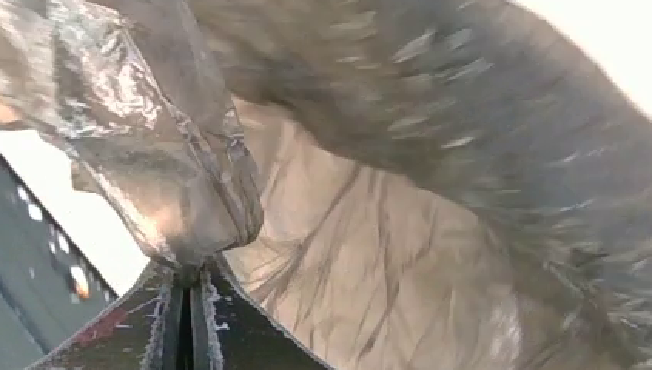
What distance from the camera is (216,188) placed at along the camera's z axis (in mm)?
127

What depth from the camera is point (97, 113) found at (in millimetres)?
121

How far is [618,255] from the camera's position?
29.4 centimetres

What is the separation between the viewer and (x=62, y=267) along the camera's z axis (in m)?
0.440

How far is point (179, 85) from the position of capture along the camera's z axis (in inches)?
4.84

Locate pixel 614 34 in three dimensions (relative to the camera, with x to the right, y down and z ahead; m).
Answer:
(0.151, -0.081, 0.383)

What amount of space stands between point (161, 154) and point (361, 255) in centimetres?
26.2

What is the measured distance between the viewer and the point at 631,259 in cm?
29.4

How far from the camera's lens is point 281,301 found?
0.382 metres

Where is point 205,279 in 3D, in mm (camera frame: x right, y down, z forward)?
(-20, 16, 110)

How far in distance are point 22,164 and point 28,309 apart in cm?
10.5

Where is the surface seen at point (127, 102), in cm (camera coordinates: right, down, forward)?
(-3.7, -1.5, 12.0)

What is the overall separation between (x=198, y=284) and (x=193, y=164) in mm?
26

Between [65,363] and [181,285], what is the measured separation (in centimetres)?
3.4

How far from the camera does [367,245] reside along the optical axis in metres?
0.376

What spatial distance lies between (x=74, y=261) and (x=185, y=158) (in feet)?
1.152

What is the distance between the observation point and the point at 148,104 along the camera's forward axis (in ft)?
0.395
